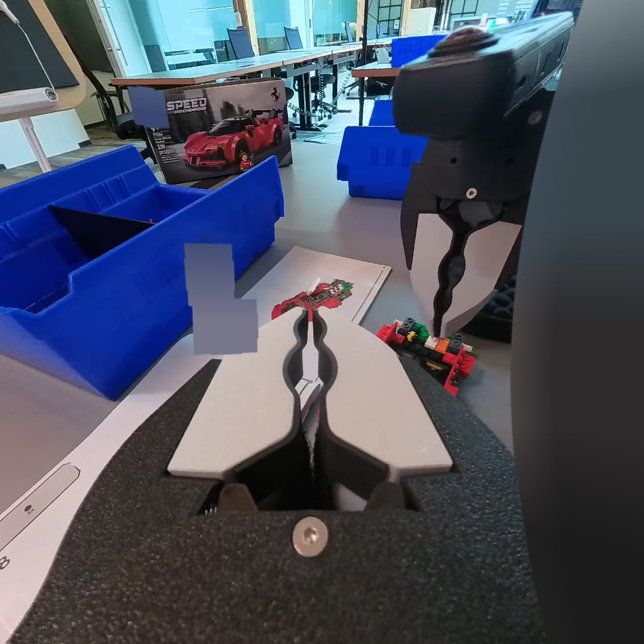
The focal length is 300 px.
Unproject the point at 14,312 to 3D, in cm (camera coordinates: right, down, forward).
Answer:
(-15.6, -0.4, 14.5)

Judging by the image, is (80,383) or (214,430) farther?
(80,383)

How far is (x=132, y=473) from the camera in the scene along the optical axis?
61 millimetres

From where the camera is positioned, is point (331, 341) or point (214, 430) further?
point (331, 341)

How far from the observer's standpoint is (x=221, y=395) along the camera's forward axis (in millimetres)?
81

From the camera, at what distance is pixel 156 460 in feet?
0.210

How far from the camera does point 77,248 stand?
0.340 meters

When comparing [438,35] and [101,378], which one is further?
[438,35]

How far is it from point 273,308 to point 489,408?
7.89 inches

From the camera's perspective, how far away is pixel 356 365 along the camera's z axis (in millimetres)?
93

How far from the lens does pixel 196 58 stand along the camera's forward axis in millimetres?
4404

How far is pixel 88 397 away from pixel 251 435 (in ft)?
0.743

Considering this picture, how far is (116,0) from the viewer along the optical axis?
147.39 inches

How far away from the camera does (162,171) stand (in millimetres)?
580

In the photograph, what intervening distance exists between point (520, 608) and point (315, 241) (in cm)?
38.7

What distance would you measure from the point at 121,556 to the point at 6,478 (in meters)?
0.218

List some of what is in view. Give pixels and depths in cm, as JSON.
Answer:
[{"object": "open instruction booklet", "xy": [340, 271], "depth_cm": 34.0}, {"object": "car", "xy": [426, 350], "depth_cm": 23.0}, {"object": "large blue bin", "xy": [110, 283], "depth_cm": 18.8}, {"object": "lego box", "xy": [221, 130], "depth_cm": 57.0}]

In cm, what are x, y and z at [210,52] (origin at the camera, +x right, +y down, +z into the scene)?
(-164.0, -392.0, 440.3)
